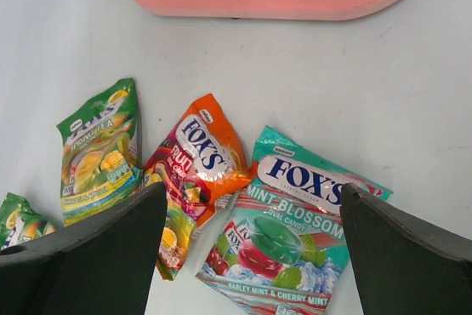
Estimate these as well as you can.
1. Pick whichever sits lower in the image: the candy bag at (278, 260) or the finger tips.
the candy bag at (278, 260)
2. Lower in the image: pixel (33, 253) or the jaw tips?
pixel (33, 253)
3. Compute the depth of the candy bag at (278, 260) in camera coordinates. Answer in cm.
27.9
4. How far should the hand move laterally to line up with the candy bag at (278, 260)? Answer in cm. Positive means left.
-2.1
